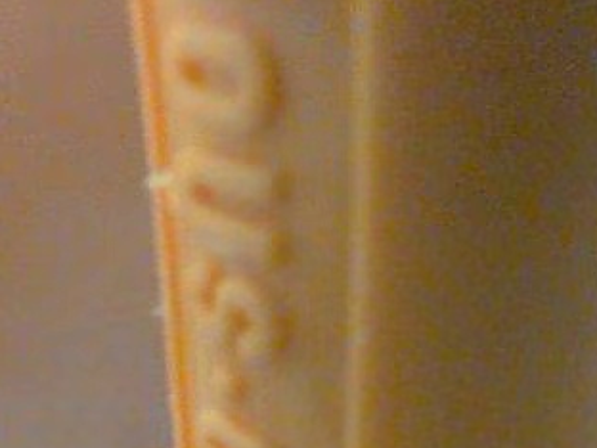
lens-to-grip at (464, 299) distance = 5.2 cm.
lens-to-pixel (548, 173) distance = 4.9 cm.
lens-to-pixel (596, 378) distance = 5.3 cm.
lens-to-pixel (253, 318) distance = 5.7 cm.
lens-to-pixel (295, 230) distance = 5.4 cm.
